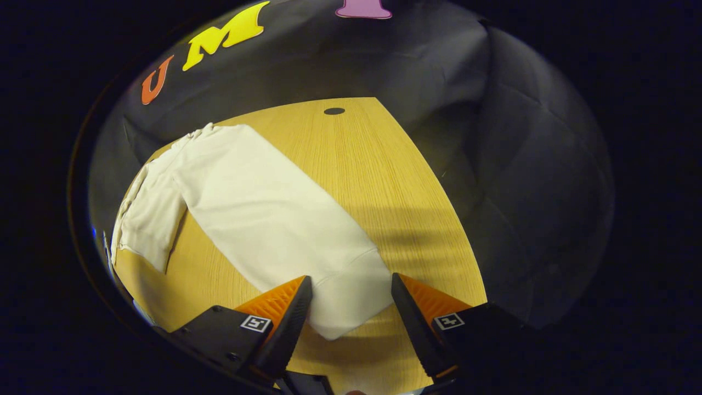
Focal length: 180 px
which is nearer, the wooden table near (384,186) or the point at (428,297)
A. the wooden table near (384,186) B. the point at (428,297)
B
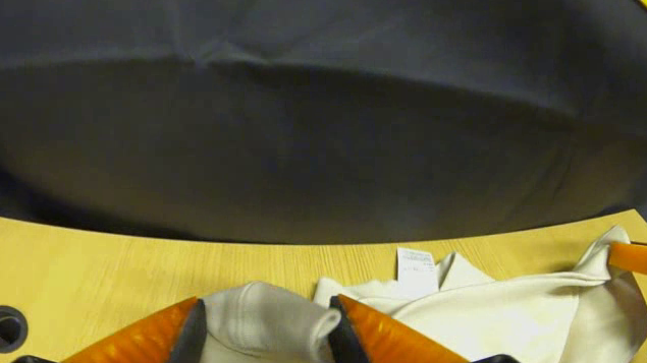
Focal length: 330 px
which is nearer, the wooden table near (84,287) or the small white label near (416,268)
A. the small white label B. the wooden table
B
